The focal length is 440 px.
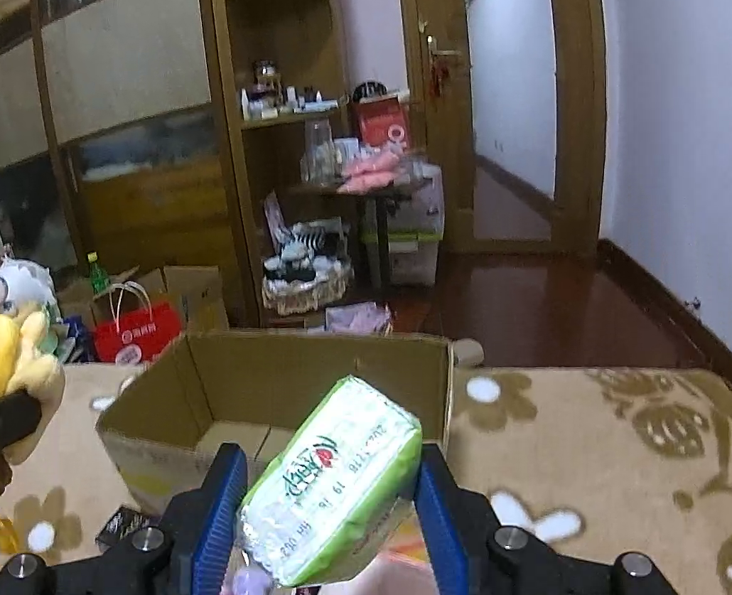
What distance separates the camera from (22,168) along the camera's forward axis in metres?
1.320

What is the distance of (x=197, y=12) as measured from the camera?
1.066 m

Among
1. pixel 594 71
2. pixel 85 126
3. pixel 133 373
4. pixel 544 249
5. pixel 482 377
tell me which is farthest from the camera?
pixel 544 249

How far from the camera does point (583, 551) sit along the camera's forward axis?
254 millimetres

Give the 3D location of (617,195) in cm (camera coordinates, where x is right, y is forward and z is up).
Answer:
(119.8, 180.9, 51.1)

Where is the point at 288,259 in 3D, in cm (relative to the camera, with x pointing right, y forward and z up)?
(-24.3, 136.7, 12.0)

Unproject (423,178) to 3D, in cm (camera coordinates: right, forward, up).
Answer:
(17.7, 128.4, 35.8)

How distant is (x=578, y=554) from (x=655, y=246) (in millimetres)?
1692

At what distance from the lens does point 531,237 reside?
80.02 inches

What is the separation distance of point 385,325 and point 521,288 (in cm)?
77.8

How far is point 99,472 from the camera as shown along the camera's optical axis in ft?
1.169

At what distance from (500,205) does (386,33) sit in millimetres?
937

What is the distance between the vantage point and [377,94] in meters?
1.611

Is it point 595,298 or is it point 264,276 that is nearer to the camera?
point 264,276

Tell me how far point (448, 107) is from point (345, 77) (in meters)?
0.542

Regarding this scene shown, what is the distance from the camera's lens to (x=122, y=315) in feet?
3.165

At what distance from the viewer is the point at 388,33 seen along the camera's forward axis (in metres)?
1.607

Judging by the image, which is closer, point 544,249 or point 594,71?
point 594,71

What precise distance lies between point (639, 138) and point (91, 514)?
2.096 m

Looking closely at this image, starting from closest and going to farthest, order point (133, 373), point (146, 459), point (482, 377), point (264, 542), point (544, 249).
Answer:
point (264, 542) < point (146, 459) < point (482, 377) < point (133, 373) < point (544, 249)

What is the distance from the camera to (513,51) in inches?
64.97

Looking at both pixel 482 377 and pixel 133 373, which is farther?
pixel 133 373

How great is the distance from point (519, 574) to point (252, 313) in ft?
4.985
